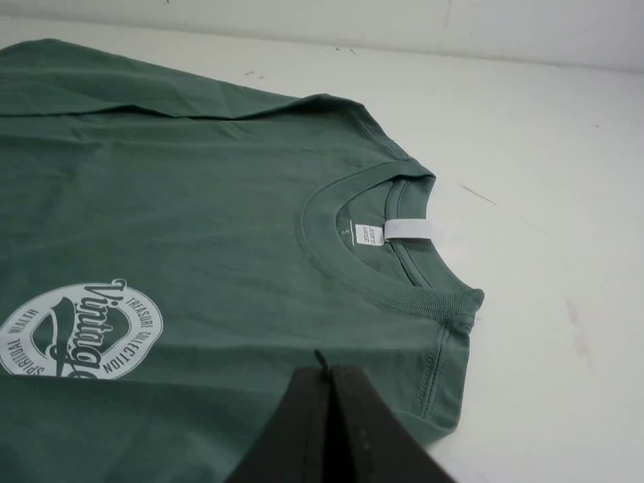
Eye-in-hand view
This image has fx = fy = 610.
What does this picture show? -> A dark green T-shirt lies on a white surface, with the tip of a dark gripper in front of it.
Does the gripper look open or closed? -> The dark gripper at the bottom edge looks closed, with its tips together.
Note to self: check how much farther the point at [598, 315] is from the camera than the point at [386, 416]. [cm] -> about 28.6 centimetres
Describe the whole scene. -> A dark green T-shirt is spread on a plain white surface, with its neckline facing the right side of the picture and white labels inside the neck. A white oval print with the word "Vintage" is on the shirt at the left. A blurry dark gripper reaches up from the bottom edge.
